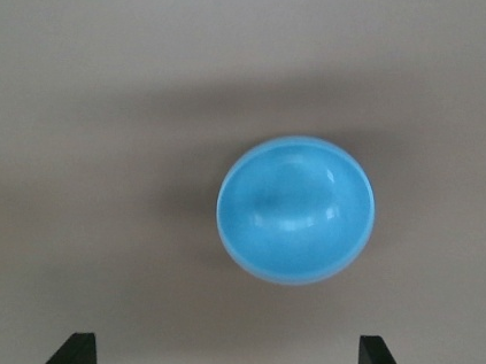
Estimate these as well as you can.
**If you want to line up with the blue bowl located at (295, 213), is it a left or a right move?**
Right.

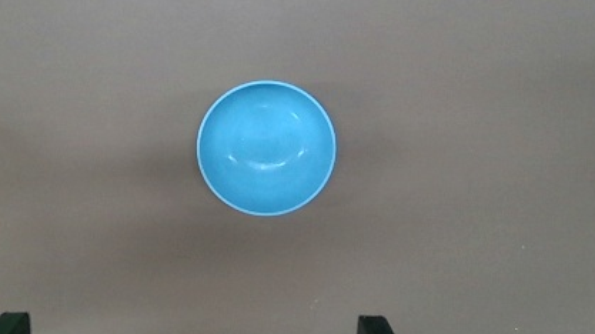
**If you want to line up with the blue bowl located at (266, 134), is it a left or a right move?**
Right.

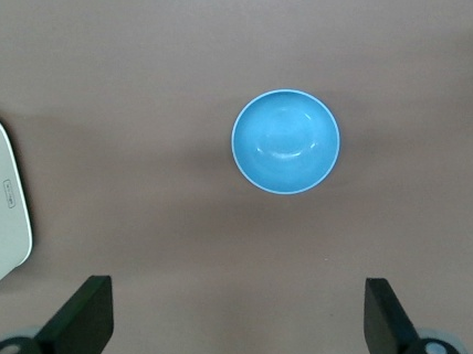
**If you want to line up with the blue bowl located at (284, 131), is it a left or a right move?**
Right.

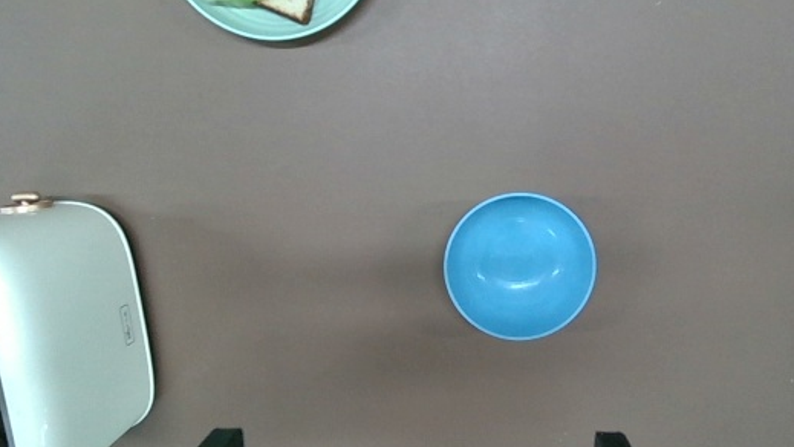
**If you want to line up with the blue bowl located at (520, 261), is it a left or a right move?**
Right.

